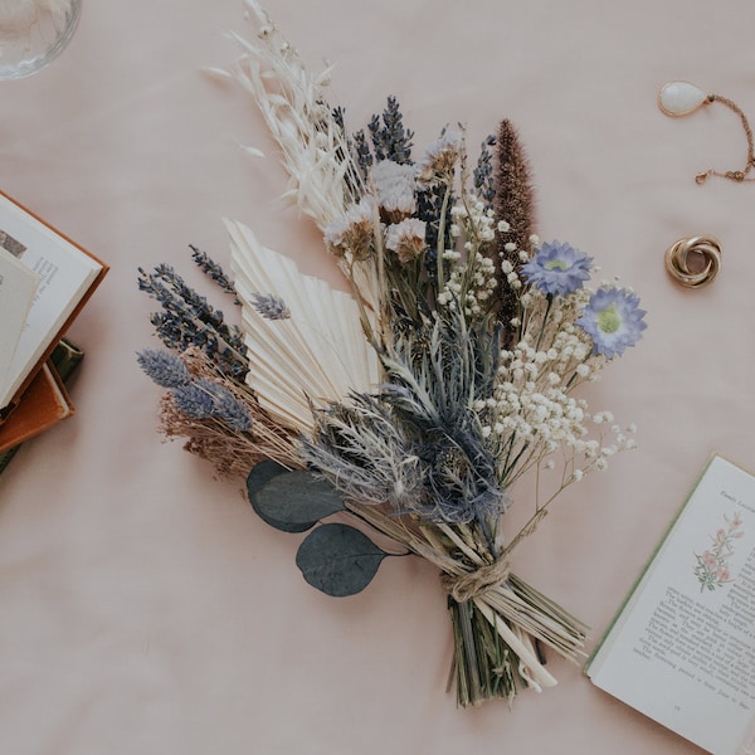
Query: How far is the lavender sprig at <193, 321> from where the picture was taken (centimeters)?
Result: 65.2 cm
Query: Give an estimate of the overall length of the white teardrop pendant. Use centimeters.
Result: 2.8 cm
Query: What's the camera depth reading for the brown bottlebrush stem (centimeters)?
Result: 65.5 cm
Query: check: width of the white teardrop pendant < 3 cm? Yes or no?
Result: Yes
Query: Can you estimate how wide the brown bottlebrush stem actually is (centimeters)?
Result: 2.1 cm
